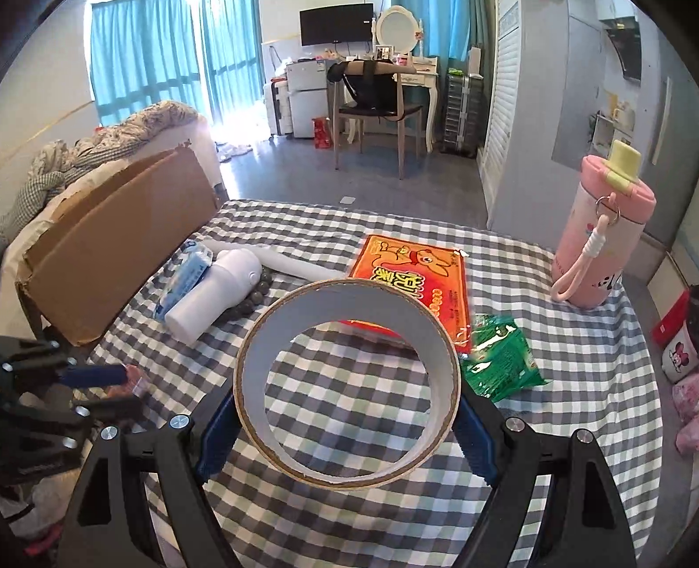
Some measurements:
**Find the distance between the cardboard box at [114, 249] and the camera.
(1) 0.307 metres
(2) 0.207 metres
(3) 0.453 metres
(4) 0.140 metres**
2

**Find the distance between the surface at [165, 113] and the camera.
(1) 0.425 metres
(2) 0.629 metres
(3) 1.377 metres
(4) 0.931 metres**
4

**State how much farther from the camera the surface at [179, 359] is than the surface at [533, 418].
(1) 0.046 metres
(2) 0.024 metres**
1

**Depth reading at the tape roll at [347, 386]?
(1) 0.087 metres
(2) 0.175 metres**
2

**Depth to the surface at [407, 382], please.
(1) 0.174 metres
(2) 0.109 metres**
1

